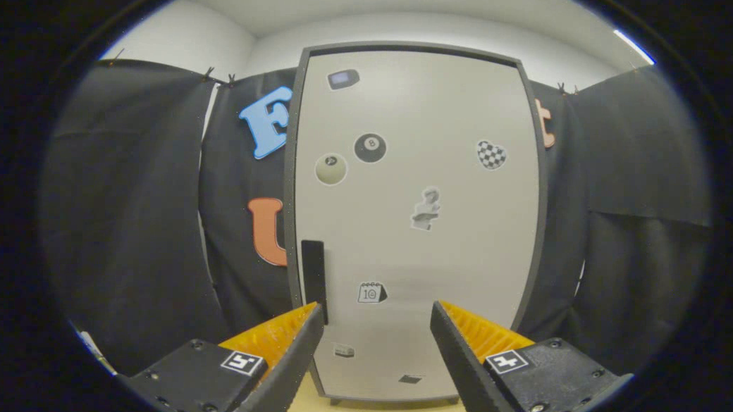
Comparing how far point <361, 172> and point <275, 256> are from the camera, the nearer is point <361, 172>.
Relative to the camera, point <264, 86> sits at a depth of 988 mm.
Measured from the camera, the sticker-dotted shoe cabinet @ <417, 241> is 314 mm away.
